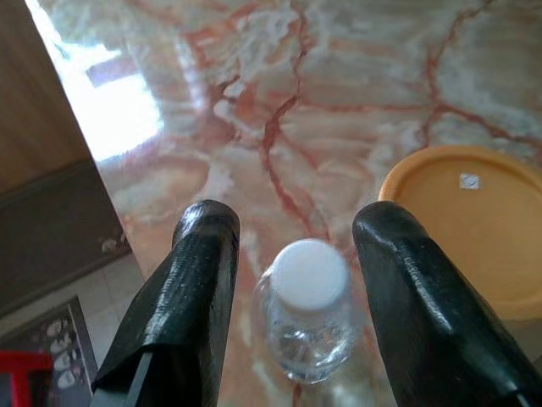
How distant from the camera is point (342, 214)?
0.294 m

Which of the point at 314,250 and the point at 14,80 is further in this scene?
the point at 14,80

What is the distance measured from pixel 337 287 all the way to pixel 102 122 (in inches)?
14.46

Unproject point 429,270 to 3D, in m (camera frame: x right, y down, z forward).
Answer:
(0.030, 0.013, 0.067)

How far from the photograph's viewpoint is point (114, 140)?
37.0cm

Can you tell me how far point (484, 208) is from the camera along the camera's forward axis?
0.231 meters

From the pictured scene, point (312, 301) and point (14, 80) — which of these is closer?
point (312, 301)

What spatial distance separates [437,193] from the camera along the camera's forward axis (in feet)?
0.781

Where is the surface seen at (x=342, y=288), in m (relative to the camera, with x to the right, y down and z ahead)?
(0.023, 0.029, 0.117)

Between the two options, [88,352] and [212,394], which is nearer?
[212,394]

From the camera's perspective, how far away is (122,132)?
37.6cm

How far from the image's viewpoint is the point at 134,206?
1.038 feet

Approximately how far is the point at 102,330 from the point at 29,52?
32.86 inches

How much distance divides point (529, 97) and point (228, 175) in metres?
0.323

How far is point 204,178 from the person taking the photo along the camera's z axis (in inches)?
12.93

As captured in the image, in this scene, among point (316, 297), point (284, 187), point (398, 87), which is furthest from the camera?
point (398, 87)

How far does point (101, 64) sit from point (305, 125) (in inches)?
11.81

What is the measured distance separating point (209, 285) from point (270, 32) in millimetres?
472

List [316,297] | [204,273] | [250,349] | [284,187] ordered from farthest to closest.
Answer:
[284,187]
[250,349]
[316,297]
[204,273]

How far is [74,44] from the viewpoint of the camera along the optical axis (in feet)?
1.633

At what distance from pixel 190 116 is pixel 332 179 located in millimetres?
176

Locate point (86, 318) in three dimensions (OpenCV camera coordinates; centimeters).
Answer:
(-56.4, 34.8, 103.3)

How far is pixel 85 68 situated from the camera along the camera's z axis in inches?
18.03
